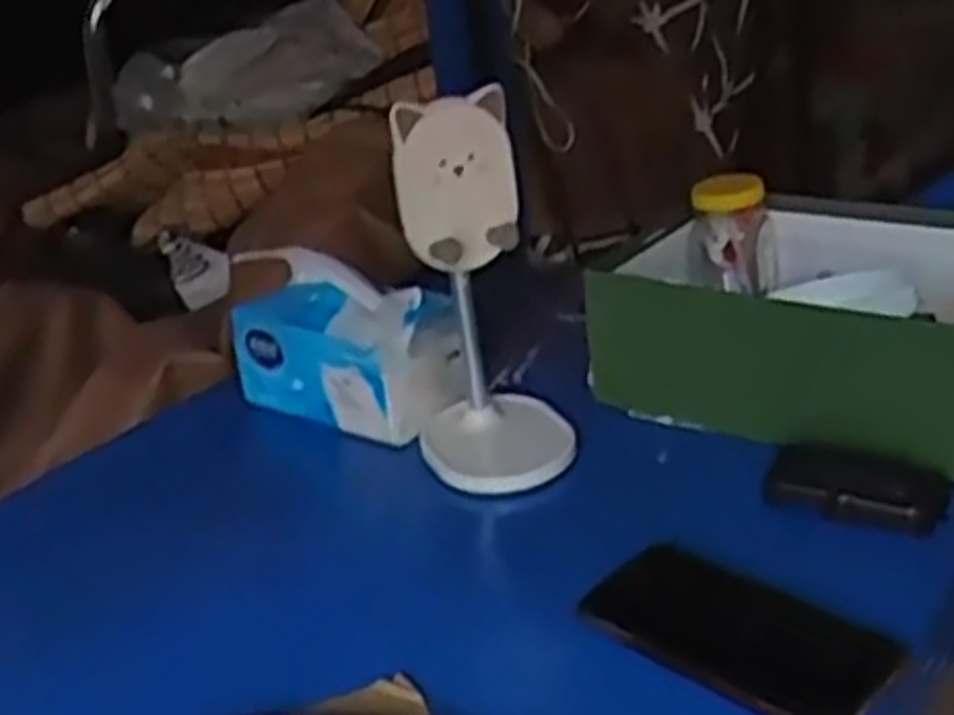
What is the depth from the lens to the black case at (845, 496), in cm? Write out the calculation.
Edge pixels: (768, 471), (949, 506)
True span across the line of sight ≈ 11.4 cm
Span in the image = sqrt((949 - 768)^2 + (506 - 471)^2) = 184 px
Focal length ≈ 1200 px
Depth = focal length * true span / span in the image = 1200 * 11.4 / 184 = 74.3 cm
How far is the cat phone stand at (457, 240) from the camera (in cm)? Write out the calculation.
Edge pixels: (428, 102), (511, 493)
True span across the line of sight ≈ 26.8 cm
Span in the image = sqrt((511 - 428)^2 + (493 - 102)^2) = 400 px
Depth = focal length * true span / span in the image = 1200 * 26.8 / 400 = 80.4 cm
